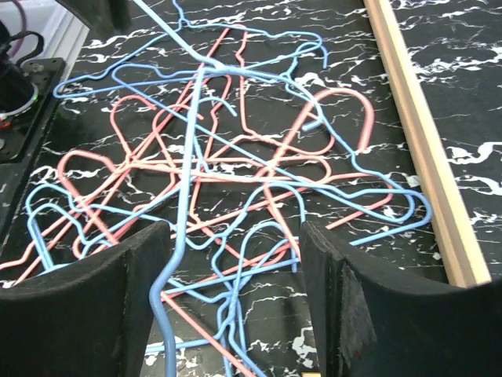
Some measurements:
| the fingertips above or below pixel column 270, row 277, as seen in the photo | above |
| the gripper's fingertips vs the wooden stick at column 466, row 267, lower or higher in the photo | higher |
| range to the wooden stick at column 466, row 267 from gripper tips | 20cm |
